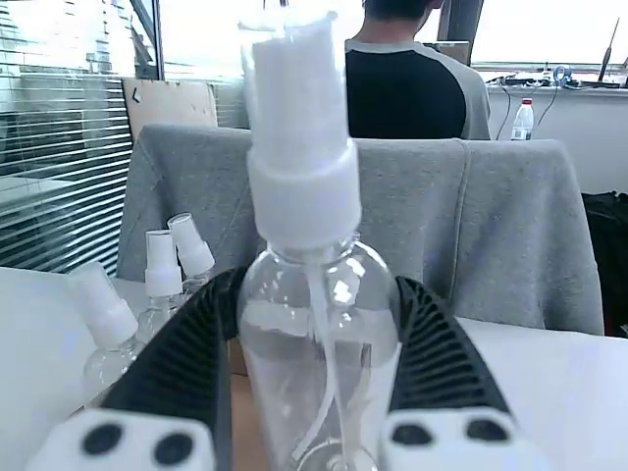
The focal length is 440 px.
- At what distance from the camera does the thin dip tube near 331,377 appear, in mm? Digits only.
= 121
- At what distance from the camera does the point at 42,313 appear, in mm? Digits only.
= 526
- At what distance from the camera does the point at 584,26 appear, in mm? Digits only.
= 1998
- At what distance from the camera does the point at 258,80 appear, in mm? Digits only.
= 88
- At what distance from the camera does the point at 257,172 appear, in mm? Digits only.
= 98
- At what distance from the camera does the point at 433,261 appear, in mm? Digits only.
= 507
